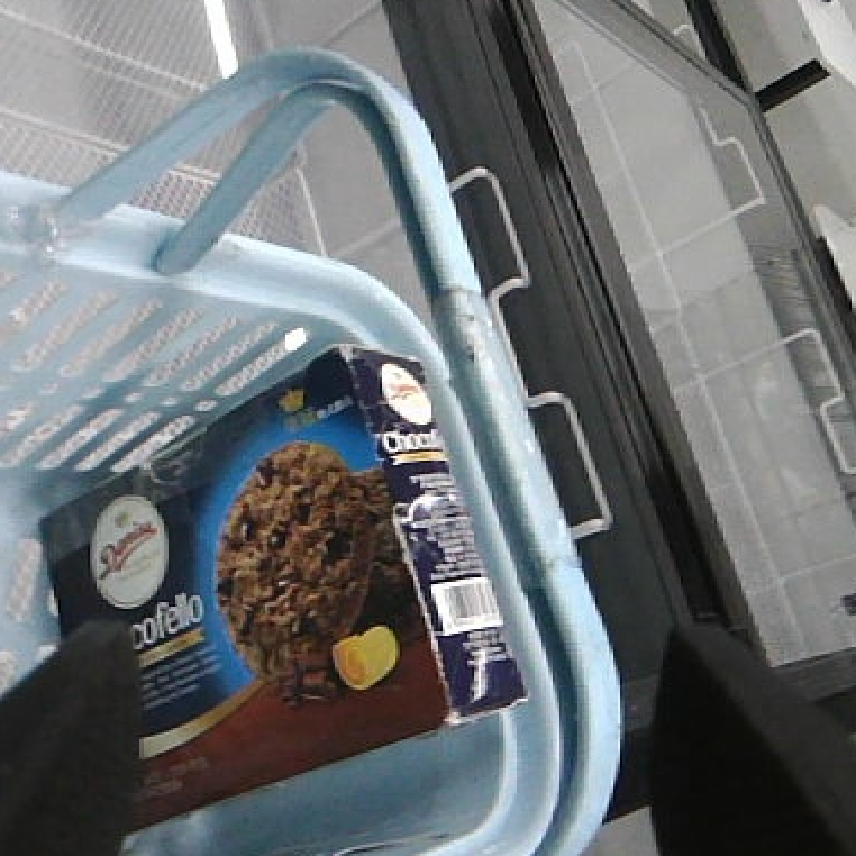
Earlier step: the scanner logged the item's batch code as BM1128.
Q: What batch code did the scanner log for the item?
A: BM1128
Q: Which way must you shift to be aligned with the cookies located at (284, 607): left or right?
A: left
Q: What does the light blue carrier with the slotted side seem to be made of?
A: It seems to be made of plastic.
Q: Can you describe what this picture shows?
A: A dark blue box of Danisa cookies sits in a light blue shopping basket, with dark-framed glass panels and wire handles or hooks behind it and two dark gripper fingers at the bottom edge.
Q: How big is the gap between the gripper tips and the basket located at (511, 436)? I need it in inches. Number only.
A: 3.3
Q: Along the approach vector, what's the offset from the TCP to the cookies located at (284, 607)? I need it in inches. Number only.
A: 7.7
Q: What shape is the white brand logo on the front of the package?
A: The white logo is oval.
